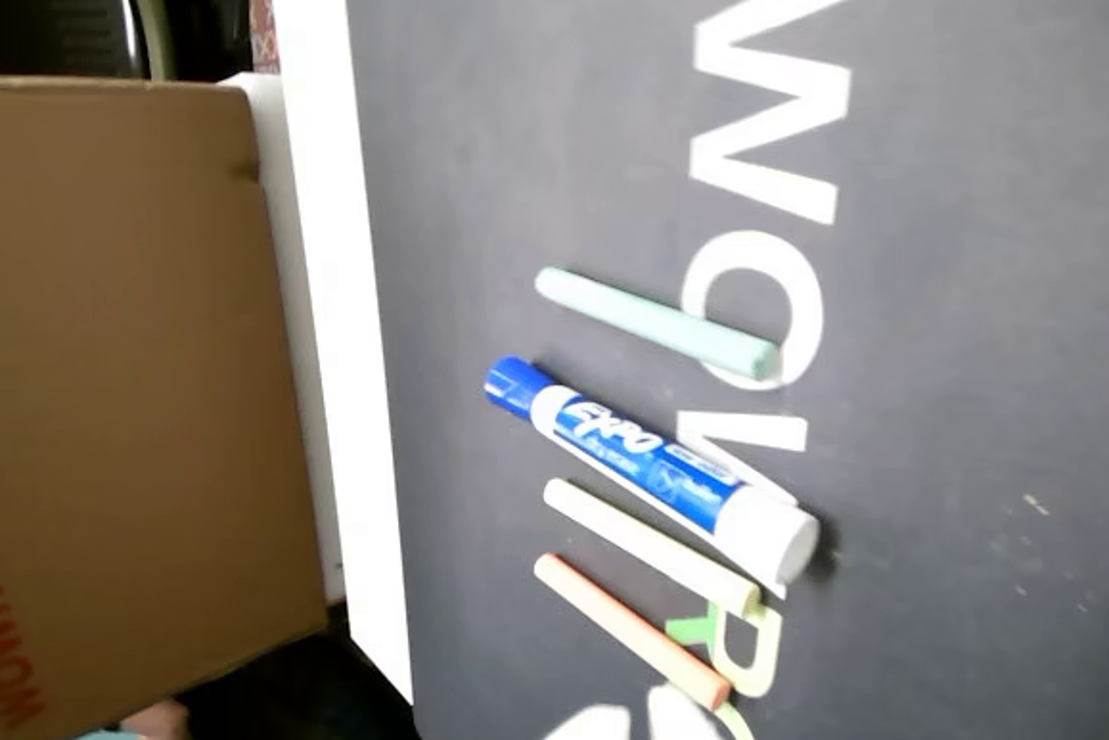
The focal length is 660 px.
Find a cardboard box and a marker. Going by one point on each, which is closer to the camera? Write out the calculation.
Cardboard box: at (135, 401), depth ≈ 40.4 cm
Marker: at (652, 470), depth ≈ 17.4 cm
Depths: 17.4 < 40.4
Closer: marker
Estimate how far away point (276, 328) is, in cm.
44.4
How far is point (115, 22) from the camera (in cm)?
131.7
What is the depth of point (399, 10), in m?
0.234
